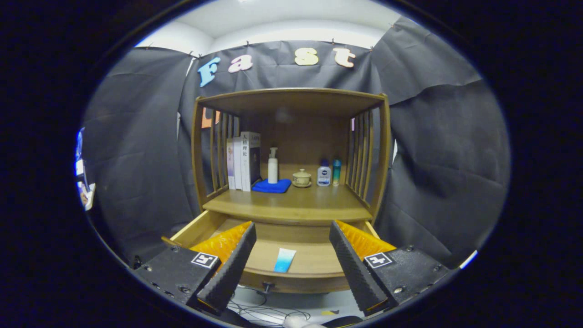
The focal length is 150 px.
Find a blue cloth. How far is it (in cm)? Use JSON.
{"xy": [274, 188], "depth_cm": 58.9}
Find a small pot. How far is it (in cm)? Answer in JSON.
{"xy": [302, 176], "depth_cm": 64.3}
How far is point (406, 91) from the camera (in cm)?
58.9
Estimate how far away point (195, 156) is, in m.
0.37
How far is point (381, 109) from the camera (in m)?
0.33
